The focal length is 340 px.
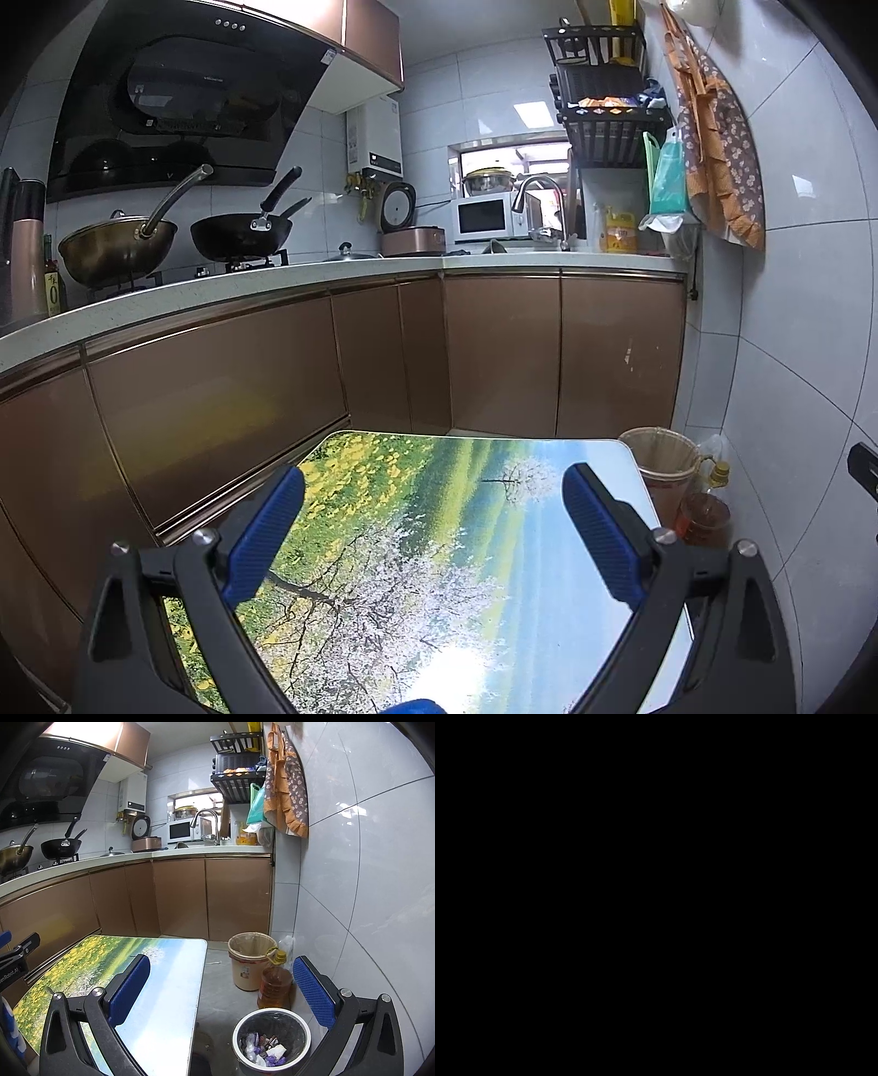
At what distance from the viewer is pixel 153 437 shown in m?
0.399

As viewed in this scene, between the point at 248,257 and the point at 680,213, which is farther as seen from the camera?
the point at 248,257

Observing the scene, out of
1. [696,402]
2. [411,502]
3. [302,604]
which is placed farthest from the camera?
[696,402]

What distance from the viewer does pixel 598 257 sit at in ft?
3.227

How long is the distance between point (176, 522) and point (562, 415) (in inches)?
48.71

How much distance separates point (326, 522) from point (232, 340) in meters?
0.366

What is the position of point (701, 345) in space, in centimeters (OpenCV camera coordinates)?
(78.2, -7.2, 75.9)

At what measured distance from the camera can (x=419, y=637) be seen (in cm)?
24.9

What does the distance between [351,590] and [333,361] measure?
575 millimetres

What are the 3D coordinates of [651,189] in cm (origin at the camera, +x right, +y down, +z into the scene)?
(63.9, -53.3, 73.8)

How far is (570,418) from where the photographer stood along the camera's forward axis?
120.0cm

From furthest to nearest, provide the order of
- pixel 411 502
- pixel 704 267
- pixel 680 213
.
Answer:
pixel 704 267 > pixel 680 213 > pixel 411 502

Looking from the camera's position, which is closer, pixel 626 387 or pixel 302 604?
pixel 302 604

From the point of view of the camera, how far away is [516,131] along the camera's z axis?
4.674ft

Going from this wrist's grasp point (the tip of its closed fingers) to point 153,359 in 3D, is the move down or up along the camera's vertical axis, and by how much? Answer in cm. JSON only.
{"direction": "up", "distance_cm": 5.1}

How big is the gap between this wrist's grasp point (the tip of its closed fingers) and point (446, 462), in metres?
0.442

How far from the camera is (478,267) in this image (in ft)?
3.931

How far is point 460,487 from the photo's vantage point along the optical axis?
1.598 feet

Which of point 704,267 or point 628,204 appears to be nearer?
point 704,267

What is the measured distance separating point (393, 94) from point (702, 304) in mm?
2061

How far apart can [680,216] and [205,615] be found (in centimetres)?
102.4

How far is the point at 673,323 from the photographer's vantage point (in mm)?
925

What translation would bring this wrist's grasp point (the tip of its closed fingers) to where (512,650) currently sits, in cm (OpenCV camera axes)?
(7.1, 22.2, 9.3)

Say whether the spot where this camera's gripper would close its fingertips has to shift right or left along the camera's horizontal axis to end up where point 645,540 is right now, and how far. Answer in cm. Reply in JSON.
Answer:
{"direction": "right", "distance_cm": 5.4}

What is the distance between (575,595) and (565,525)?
0.375ft

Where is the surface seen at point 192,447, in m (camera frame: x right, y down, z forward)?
(-0.427, 0.139, 0.471)

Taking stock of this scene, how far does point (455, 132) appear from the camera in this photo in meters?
1.560
